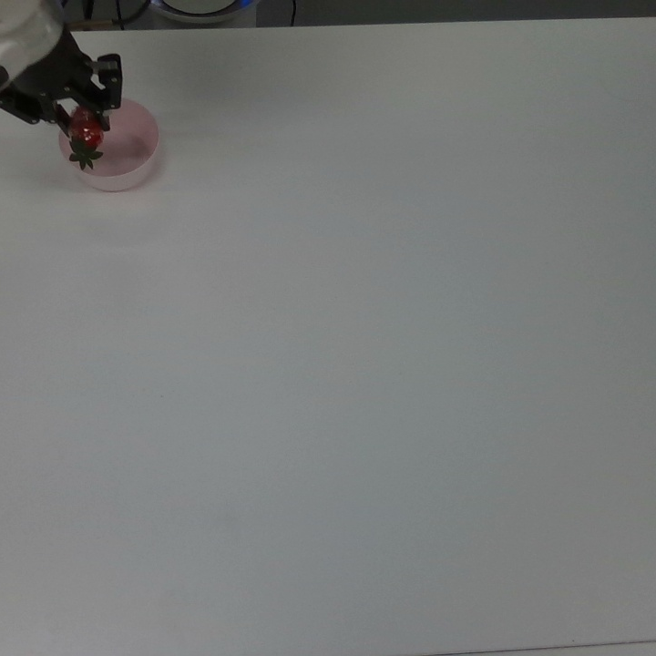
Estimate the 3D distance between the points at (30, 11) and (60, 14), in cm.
4.5
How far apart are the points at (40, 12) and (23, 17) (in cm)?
1.9
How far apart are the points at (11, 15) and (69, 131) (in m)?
0.238
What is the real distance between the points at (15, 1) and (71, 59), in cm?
10.8
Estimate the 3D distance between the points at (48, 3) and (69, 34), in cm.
6.8
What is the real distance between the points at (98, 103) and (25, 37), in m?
0.168
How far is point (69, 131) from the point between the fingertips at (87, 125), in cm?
2.1
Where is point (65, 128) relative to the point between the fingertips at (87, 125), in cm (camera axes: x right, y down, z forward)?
-2.0, 0.9, -1.9
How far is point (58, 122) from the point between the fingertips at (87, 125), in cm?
4.1
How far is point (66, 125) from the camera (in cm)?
89.1
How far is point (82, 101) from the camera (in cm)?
83.5
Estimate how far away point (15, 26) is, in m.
0.678
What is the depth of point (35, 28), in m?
0.695
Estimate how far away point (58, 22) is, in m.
0.719
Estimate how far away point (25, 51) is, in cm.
70.7
